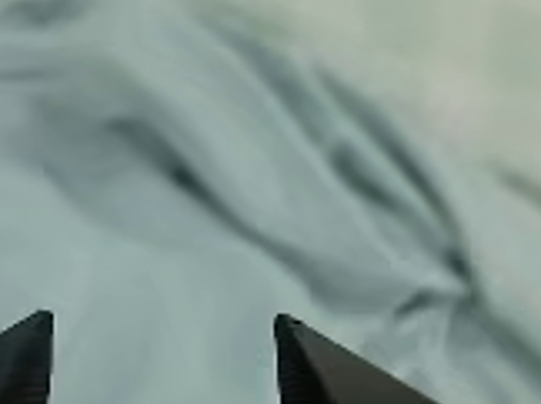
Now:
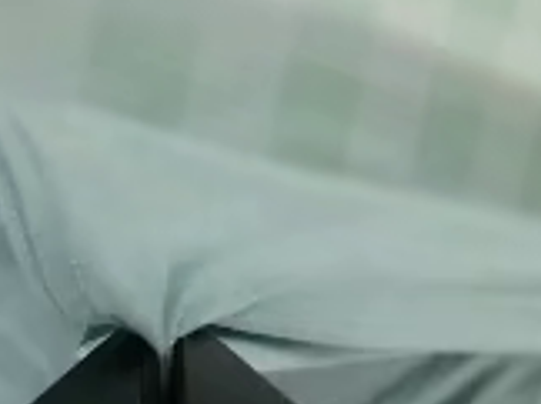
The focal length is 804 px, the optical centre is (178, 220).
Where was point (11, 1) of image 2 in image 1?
out of view
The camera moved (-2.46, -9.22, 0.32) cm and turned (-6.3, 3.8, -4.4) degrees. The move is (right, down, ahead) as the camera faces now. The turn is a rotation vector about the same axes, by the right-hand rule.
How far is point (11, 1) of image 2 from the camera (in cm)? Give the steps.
In image 1: out of view, so can't triangulate
Depth by eye ≈ 23.0 cm
